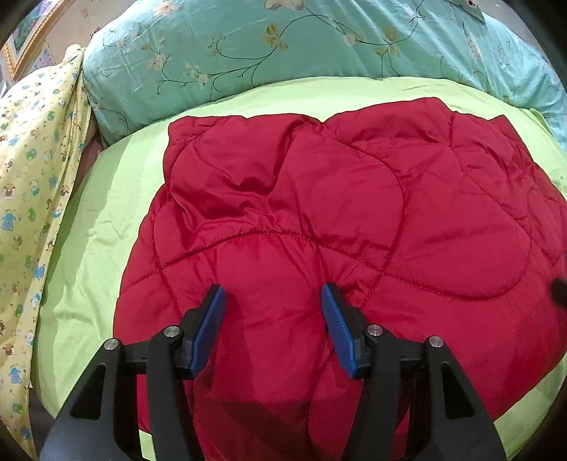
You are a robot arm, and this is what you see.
distance from camera to the teal floral quilt at 284,53? Answer in inches. Just the number.
13.4
I want to know how far the teal floral quilt at 284,53 is from the light green sheet at 106,199. Answer in inches. Just the number.
18.6
Which is farther away in this picture, point 89,251 or the light green sheet at 106,199?
light green sheet at 106,199
Of the two, point 135,159 and point 339,264, which one is farther back?
point 135,159
